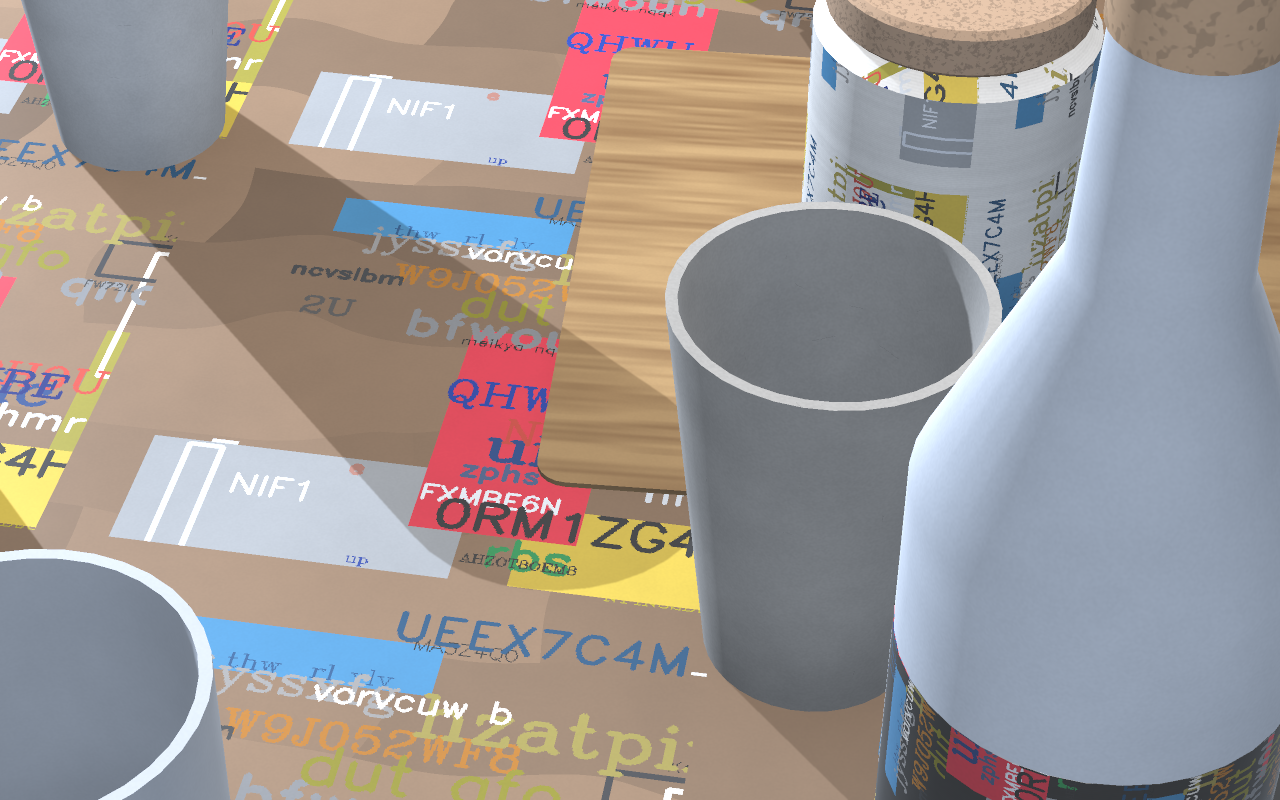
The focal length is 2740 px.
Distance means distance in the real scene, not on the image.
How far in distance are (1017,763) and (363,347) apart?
36.5 centimetres

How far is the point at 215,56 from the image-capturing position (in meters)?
0.867

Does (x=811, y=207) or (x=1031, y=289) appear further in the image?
(x=811, y=207)

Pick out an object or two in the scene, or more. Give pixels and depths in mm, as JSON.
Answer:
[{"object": "cup", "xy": [812, 465], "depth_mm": 633}]

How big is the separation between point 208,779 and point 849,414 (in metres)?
0.164

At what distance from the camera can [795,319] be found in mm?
695

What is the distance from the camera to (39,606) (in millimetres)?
612

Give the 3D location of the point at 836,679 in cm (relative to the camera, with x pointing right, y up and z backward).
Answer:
(5.0, -7.1, -69.2)

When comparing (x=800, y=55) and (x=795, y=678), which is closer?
(x=795, y=678)

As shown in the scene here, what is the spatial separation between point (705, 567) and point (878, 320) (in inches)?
3.00

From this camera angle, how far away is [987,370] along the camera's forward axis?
47.2 centimetres

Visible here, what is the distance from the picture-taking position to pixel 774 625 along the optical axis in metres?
0.679

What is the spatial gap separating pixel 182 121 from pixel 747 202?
0.181 m

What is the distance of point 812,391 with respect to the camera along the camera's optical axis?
70.8 centimetres

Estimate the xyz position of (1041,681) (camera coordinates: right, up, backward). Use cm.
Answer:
(6.9, -4.8, -47.2)

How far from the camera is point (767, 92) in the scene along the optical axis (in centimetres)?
91.2

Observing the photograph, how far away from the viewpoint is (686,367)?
639 mm

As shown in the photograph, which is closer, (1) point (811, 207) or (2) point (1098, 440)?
(2) point (1098, 440)
